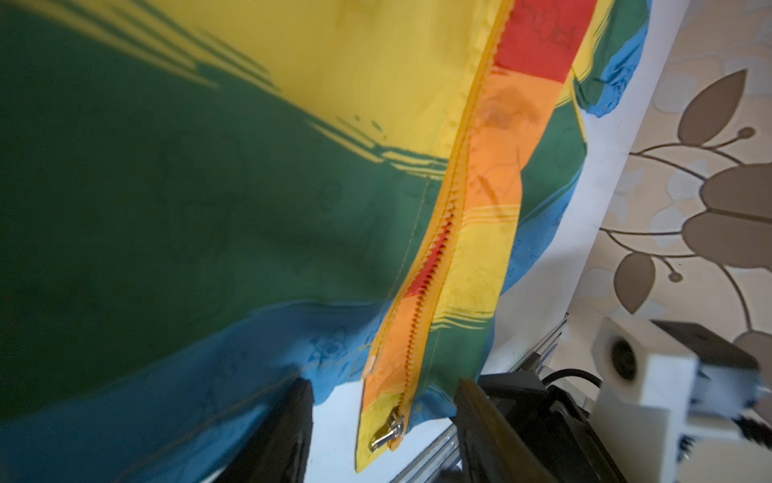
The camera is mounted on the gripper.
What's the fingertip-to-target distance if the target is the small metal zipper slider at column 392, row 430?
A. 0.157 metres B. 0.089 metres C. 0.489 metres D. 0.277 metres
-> B
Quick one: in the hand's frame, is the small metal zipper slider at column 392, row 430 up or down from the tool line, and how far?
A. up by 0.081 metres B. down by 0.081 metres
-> B
